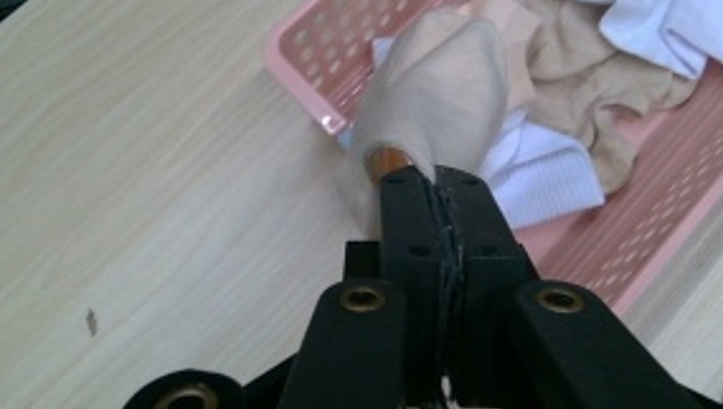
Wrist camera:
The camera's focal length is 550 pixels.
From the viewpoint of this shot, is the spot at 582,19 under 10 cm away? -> no
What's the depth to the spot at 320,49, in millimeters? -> 313
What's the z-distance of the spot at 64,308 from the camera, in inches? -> 13.2
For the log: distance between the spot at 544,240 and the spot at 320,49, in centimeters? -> 17.0
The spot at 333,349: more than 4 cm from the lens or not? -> yes
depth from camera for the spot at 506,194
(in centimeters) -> 31.9
